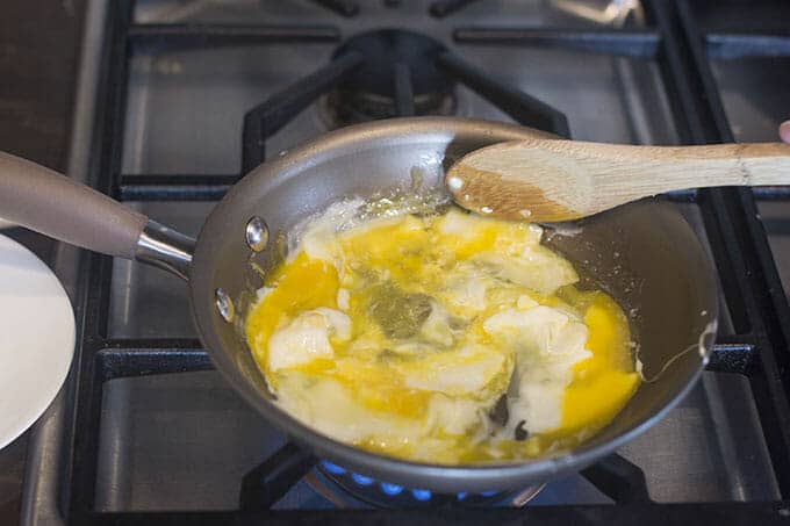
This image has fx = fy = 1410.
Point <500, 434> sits 52.8 centimeters from the camera.
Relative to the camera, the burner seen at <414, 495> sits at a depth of 53.0 centimeters.
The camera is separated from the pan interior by 58.9 centimeters.
